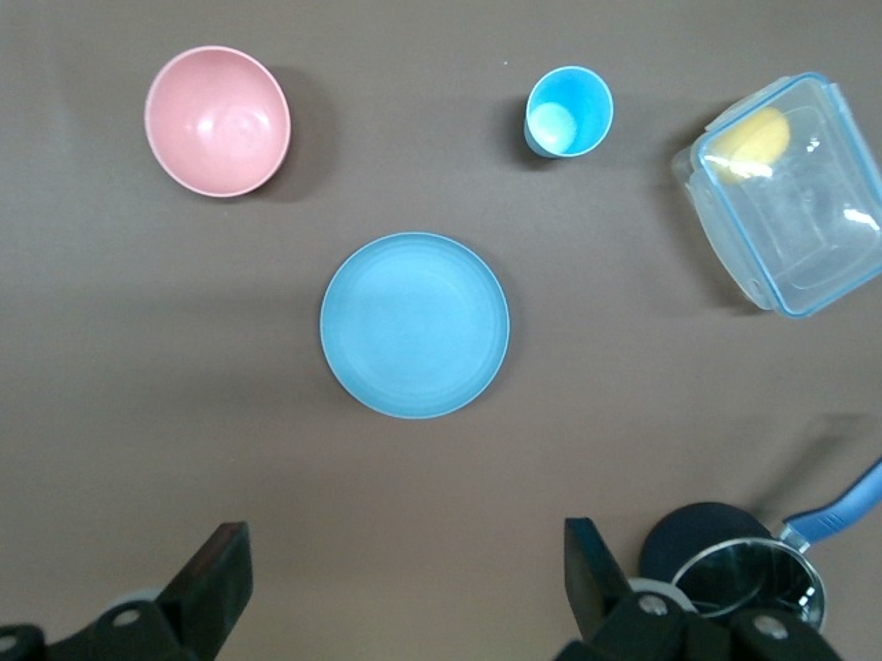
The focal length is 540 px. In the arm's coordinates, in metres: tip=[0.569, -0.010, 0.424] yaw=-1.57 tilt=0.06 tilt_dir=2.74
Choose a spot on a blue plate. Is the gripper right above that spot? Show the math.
Blue plate: pixel (415, 310)
Going straight down, the gripper lands at: (439, 322)
Gap right in the picture ≈ -0.025 m
Gap up in the picture ≈ 0.013 m
Picture right, in the arm's axes = (cos(yaw), sin(yaw)) = (cos(-1.57), sin(-1.57)) = (0.001, -1.000)
Picture up, in the arm's axes = (-sin(yaw), cos(yaw)) = (1.000, 0.001)
Move = gap right × picture right + gap up × picture up = -0.025 × (0.001, -1.000) + 0.013 × (1.000, 0.001) = (0.013, 0.025) m
Goal = tip + move = (0.569, -0.010) + (0.013, 0.025) = (0.582, 0.015) m
Distance to move = √(0.013² + 0.025²) = 0.028 m
Lined up (within 0.02 m)? 0.028 ≥ 0.02, so no
